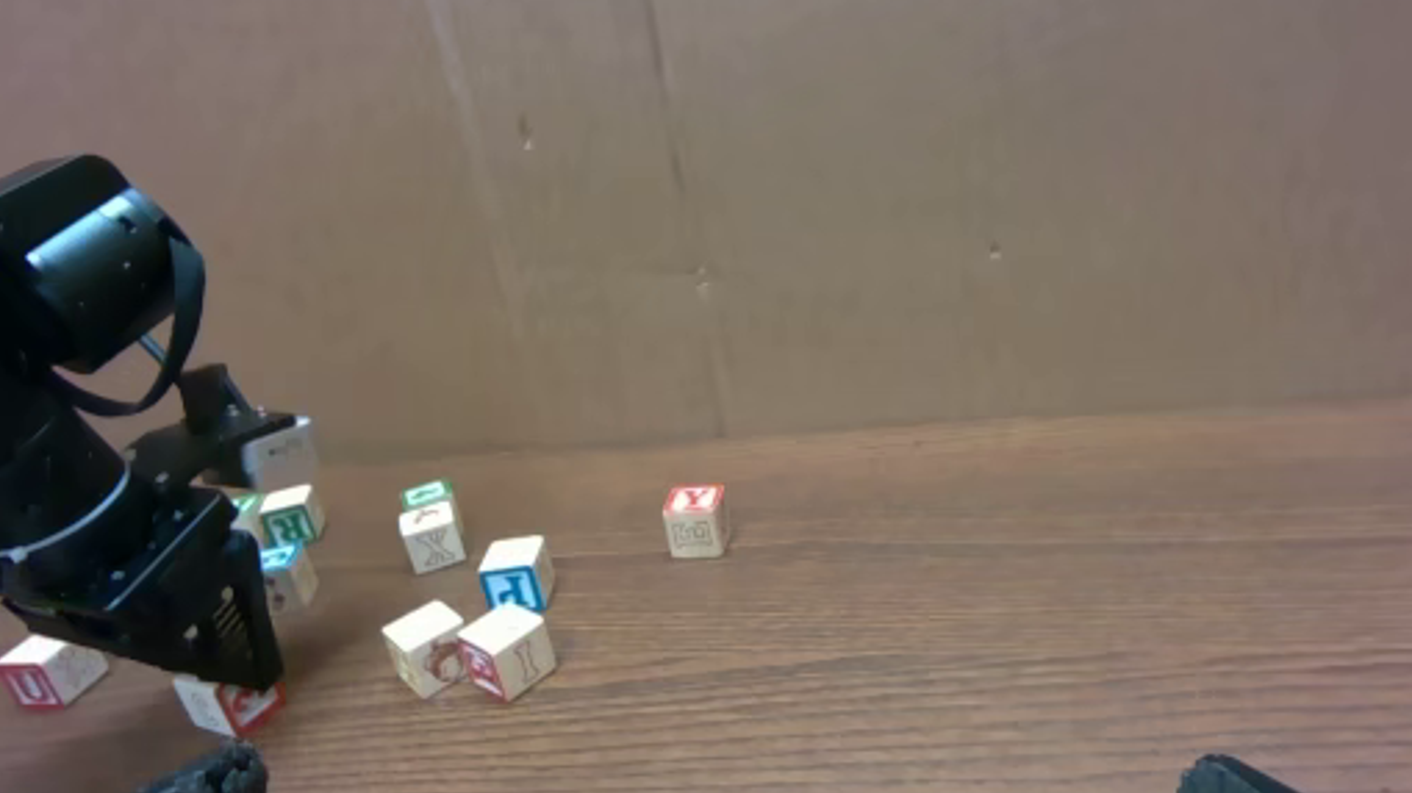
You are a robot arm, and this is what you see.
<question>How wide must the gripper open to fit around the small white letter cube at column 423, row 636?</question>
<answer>1.3 inches</answer>
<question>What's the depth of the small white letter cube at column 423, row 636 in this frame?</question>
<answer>16.7 inches</answer>
